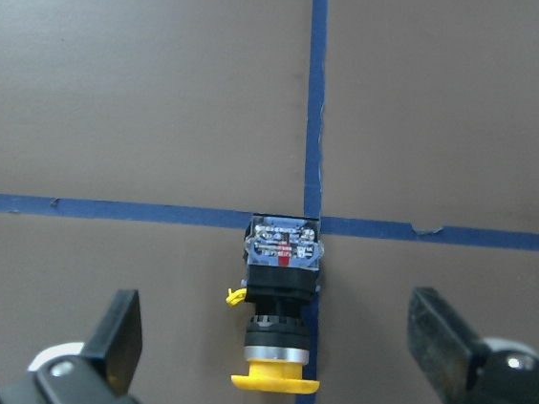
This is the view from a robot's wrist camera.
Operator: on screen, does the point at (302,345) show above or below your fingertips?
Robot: Below
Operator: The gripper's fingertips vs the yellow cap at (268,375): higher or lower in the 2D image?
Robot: Higher
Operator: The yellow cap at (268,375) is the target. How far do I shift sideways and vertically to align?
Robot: Left 0.1cm, then down 4.3cm
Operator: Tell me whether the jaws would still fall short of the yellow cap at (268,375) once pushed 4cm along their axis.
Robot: No
